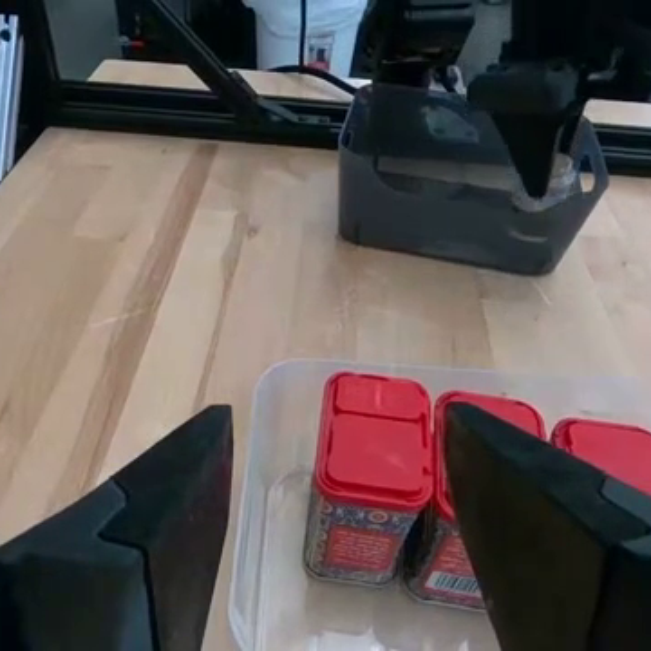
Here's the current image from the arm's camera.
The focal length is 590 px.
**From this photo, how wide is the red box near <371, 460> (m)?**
0.047 meters

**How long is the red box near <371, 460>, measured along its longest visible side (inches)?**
3.8 inches

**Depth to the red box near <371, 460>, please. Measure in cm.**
23.7 centimeters

